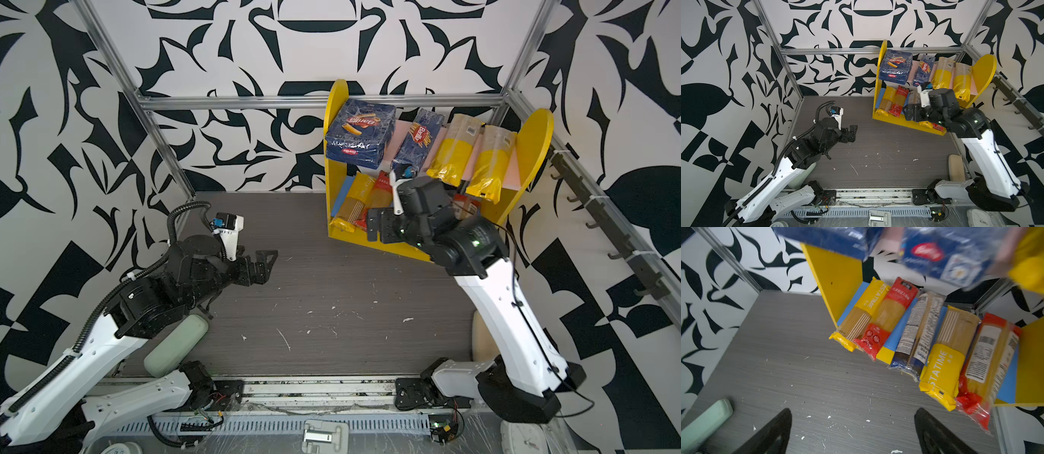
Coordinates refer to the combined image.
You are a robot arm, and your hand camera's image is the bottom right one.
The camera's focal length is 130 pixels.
**Question:** What is the projected distance from the fingertips to the blue board at (893, 337) along the approach direction?
**Answer:** 28.6 centimeters

**Question:** Is the gripper more to the left than the blue board at (893, 337) is? Answer yes or no.
**Answer:** yes

